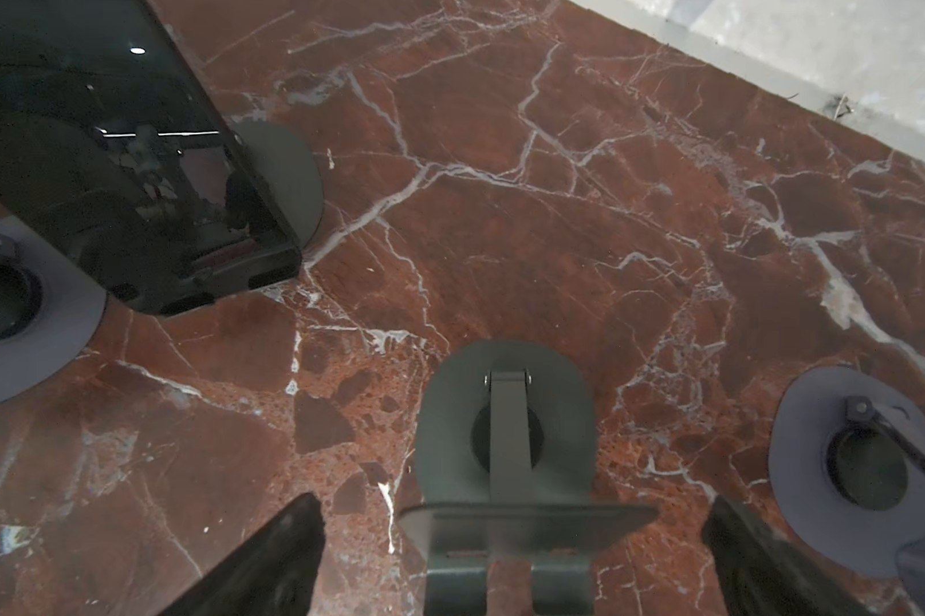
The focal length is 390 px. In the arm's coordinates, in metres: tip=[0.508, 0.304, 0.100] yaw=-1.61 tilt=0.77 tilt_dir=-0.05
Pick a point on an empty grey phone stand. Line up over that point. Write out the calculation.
Empty grey phone stand: pixel (505, 415)
Spot straight below the gripper: (504, 469)
Error right in the picture ≈ 0.000 m
Error up in the picture ≈ 0.022 m
Picture right, in the arm's axes = (cos(yaw), sin(yaw)) = (cos(-1.61), sin(-1.61)) = (-0.039, -0.999)
Picture up, in the arm's axes = (-sin(yaw), cos(yaw)) = (0.999, -0.039)
Move = error right * picture right + error up * picture up = 0.000 * (-0.039, -0.999) + 0.022 * (0.999, -0.039) = (0.022, -0.001) m
Goal = tip + move = (0.508, 0.304) + (0.022, -0.001) = (0.530, 0.303) m
Length of the move = sqrt(0.022^2 + (-0.001)^2) = 0.022 m
Lined up before moving (within 0.02 m)? 0.022 >= 0.02, so no
